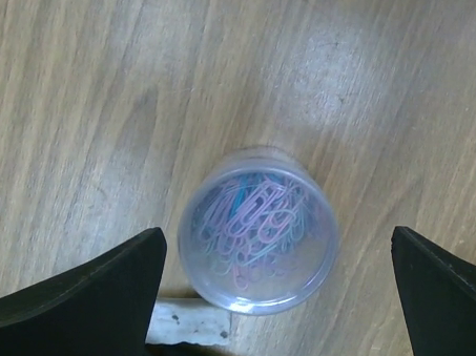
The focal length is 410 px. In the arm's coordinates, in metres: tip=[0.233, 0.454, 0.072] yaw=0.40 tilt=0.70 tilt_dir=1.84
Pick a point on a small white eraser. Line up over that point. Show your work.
Small white eraser: pixel (193, 320)
Where the gripper would land: (272, 221)
Gap right in the picture ≈ -0.037 m
Gap up in the picture ≈ -0.055 m
Picture right, in the arm's axes = (cos(yaw), sin(yaw)) = (cos(0.40), sin(0.40)) = (0.921, 0.389)
Picture up, in the arm's axes = (-sin(yaw), cos(yaw)) = (-0.389, 0.921)
Move = gap right × picture right + gap up × picture up = -0.037 × (0.921, 0.389) + (-0.055) × (-0.389, 0.921) = (-0.013, -0.065) m
Goal = tip + move = (0.233, 0.454) + (-0.013, -0.065) = (0.220, 0.389) m
Distance to move = √((-0.013)² + (-0.065)²) = 0.066 m
Lined up to begin with (within 0.02 m)? 0.066 ≥ 0.02, so no
